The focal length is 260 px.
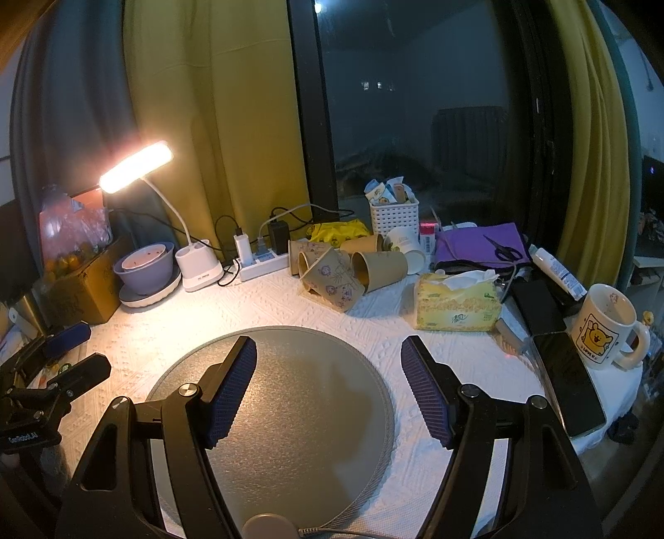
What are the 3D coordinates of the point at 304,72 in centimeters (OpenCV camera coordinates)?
(-5.7, -45.5, 45.2)

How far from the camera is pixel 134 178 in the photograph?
0.323 meters

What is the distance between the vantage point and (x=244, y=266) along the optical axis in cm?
52.0

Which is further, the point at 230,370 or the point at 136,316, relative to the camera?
the point at 136,316

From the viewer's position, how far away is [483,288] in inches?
11.68

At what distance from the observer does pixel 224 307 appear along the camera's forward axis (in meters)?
0.440

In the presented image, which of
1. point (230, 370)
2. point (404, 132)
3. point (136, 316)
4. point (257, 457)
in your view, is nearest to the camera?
point (230, 370)

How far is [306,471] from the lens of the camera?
0.587ft

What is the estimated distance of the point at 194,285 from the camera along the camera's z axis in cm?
50.0

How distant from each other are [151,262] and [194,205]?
6.16 inches

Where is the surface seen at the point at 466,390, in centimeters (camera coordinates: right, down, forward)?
(4.7, 4.1, 7.1)

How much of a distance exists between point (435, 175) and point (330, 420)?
28.64 inches

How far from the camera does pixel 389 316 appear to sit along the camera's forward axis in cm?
37.2

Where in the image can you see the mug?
[604,327]

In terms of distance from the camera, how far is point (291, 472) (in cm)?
17.8

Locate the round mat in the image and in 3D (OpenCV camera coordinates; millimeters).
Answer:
(291, 415), at (-41, 154, 239)

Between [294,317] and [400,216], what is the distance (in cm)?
28.6

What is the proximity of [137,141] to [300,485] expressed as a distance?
2.140 feet
